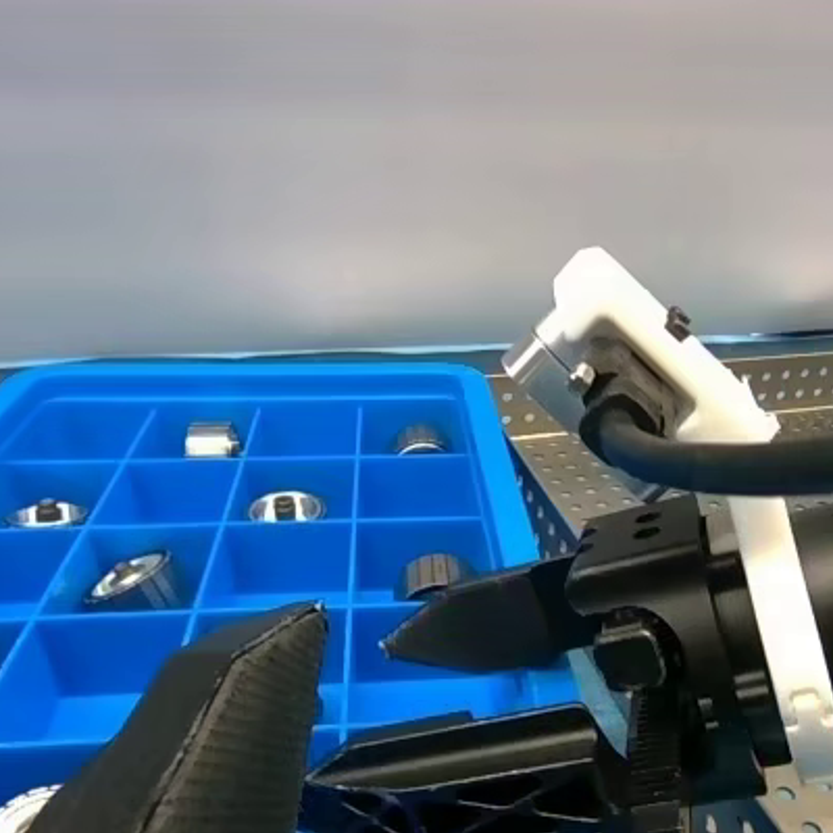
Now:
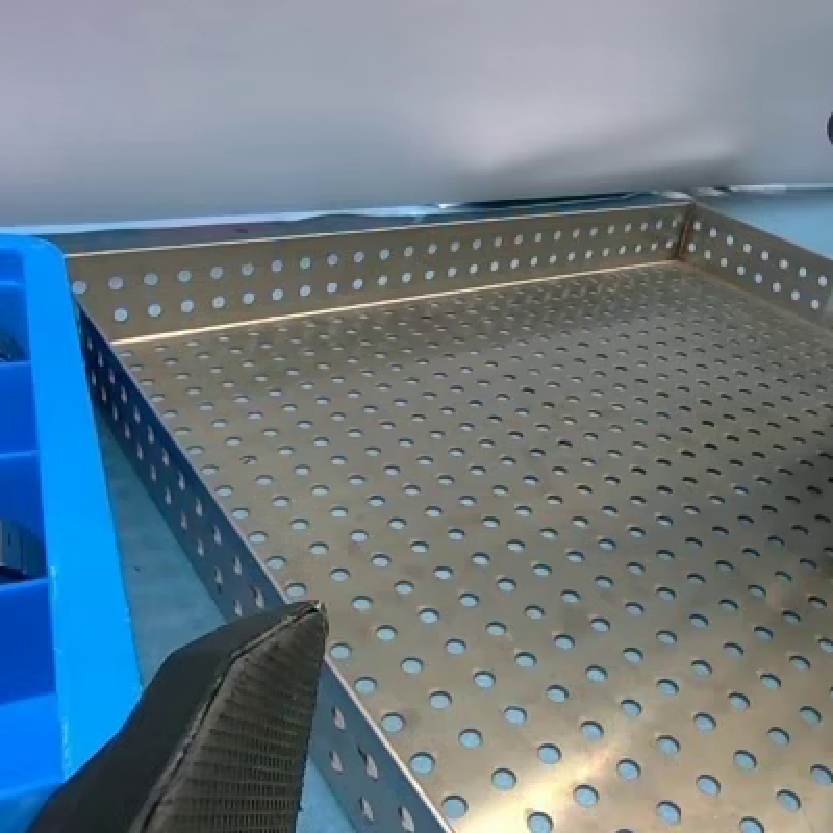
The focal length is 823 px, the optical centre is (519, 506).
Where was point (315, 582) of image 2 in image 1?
hidden
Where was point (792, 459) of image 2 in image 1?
out of view
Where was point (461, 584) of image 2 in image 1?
hidden
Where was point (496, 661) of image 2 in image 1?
hidden
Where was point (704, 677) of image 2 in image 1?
out of view
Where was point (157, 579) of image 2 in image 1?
hidden
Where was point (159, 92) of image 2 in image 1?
[542, 248]
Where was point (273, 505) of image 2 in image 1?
hidden
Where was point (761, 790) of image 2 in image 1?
out of view
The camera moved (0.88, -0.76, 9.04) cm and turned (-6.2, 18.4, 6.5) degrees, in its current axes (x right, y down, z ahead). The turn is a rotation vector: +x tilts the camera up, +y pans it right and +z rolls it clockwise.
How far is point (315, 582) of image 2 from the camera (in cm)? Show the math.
In image 1: hidden, so can't triangulate
Depth ≈ 26.2 cm
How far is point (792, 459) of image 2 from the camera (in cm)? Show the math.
In image 1: out of view, so can't triangulate
Depth ≈ 36.9 cm
